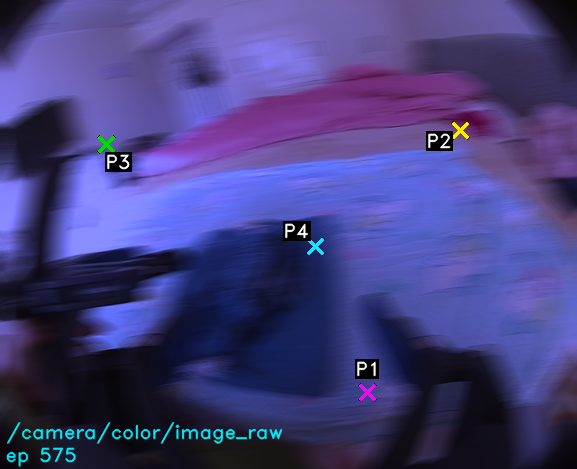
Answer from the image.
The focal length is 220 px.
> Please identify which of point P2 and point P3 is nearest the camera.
point P2
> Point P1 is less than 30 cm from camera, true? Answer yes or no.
yes
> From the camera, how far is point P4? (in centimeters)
27.0
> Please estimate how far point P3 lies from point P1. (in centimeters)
269.2
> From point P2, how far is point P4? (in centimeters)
88.7
